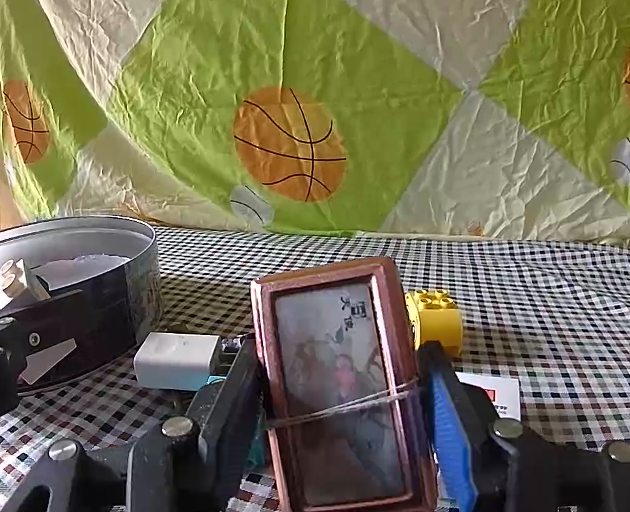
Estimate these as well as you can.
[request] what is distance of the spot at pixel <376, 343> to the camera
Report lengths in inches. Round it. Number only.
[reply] 4
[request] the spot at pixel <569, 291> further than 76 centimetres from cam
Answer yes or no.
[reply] no
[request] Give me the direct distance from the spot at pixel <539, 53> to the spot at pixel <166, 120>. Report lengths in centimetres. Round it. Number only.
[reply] 53
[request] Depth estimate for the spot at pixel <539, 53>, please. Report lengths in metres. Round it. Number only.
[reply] 0.42
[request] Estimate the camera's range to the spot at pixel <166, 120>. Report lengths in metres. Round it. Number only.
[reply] 0.54
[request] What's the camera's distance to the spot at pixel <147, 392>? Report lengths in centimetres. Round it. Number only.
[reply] 23
